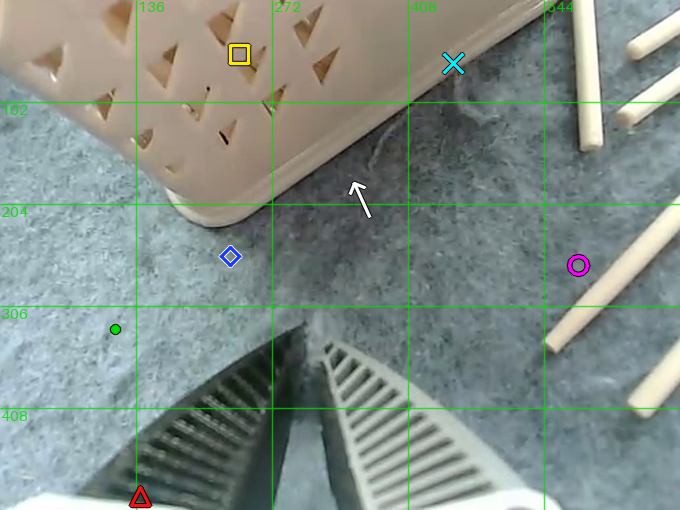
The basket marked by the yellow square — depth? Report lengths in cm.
13.0
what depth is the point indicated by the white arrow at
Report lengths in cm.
17.4
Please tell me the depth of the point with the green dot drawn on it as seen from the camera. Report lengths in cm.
18.0
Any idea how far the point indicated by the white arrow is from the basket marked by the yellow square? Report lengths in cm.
5.7
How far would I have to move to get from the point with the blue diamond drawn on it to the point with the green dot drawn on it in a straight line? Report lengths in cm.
4.2
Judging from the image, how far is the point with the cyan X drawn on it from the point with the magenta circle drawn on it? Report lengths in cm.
6.8
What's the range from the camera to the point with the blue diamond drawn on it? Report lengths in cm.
17.8
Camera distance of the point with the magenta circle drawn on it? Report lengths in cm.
15.0
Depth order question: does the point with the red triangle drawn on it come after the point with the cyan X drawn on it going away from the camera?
no
